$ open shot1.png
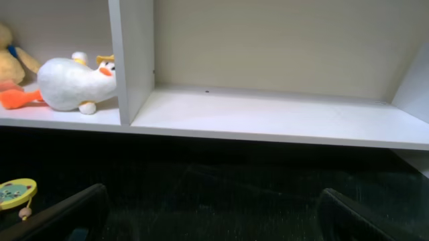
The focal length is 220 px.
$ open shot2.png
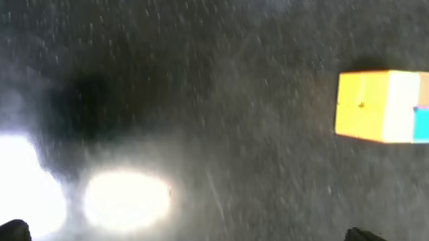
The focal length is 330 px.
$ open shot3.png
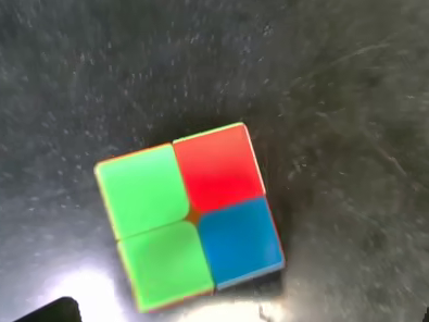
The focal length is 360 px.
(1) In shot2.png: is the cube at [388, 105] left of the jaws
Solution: no
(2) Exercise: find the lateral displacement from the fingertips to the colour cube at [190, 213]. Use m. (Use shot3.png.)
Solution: 0.022 m to the left
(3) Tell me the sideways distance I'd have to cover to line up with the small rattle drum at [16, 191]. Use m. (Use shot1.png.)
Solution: 0.256 m to the left
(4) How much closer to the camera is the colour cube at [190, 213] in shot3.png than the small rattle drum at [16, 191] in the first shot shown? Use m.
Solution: 0.157 m
